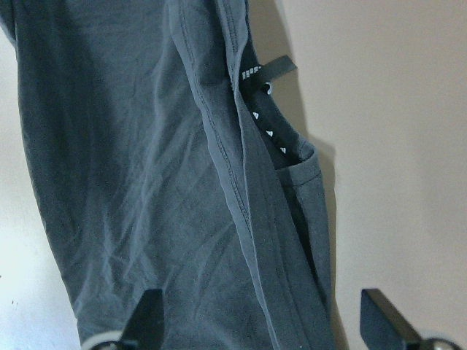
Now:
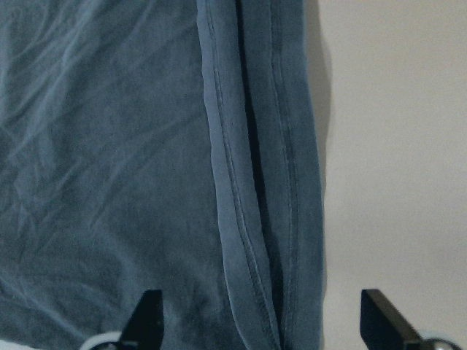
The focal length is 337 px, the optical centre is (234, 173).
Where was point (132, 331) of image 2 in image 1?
on the gripper
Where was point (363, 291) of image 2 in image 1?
on the gripper
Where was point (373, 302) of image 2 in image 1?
on the gripper
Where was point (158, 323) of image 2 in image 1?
on the gripper
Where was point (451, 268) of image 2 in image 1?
out of view
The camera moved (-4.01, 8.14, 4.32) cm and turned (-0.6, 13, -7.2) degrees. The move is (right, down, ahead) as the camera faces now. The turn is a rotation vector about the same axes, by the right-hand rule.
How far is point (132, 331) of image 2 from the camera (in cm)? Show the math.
Same point in image 1: it moves with the camera, so can't triangulate
Depth by eye ≈ 11.3 cm
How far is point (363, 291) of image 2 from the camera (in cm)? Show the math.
Same point in image 1: it moves with the camera, so can't triangulate
Depth by eye ≈ 14.1 cm
